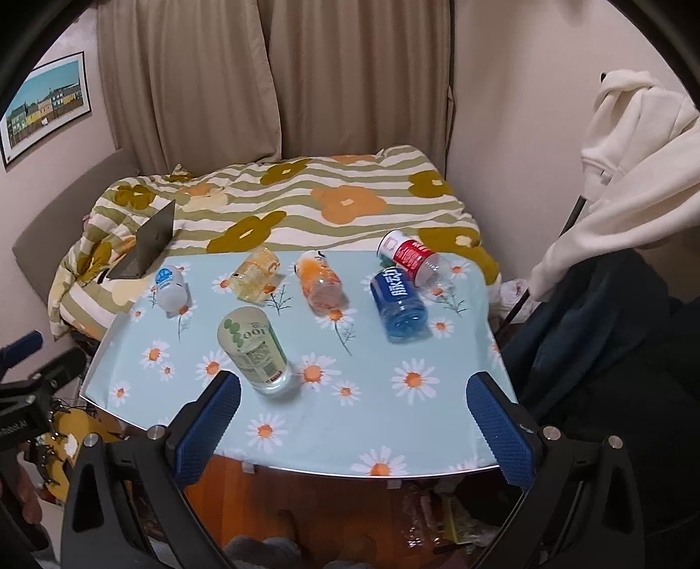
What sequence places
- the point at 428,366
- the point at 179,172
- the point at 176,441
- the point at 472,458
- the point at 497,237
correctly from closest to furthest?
1. the point at 176,441
2. the point at 472,458
3. the point at 428,366
4. the point at 497,237
5. the point at 179,172

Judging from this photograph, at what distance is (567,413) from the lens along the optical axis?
23.2 centimetres

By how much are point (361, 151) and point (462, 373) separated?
155.1cm

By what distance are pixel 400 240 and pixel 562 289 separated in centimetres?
27.6

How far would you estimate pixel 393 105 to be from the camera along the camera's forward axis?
1.360 metres

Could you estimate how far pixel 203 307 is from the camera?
439 millimetres

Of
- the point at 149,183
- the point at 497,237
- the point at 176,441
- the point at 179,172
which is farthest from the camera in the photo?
the point at 179,172

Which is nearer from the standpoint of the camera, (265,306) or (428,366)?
(428,366)

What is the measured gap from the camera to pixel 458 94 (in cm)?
110.8

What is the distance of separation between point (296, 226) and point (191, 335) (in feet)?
1.862

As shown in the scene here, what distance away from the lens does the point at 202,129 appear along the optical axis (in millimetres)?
1324

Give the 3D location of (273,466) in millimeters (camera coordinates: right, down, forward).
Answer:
(-90, 211, 253)

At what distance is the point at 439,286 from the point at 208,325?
40.3 centimetres

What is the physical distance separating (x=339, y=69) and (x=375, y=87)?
24.7cm

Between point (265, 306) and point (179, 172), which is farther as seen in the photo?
point (179, 172)

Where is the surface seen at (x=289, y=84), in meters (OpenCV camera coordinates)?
(-0.335, -1.120, 1.177)

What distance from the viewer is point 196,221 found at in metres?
1.025

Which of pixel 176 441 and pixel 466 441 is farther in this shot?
pixel 466 441

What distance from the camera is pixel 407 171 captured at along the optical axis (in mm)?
1217

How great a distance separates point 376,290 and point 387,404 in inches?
6.39

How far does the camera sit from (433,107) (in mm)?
1293

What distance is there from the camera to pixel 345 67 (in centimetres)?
114.5

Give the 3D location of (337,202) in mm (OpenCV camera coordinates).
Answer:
(-51, -324, 1030)
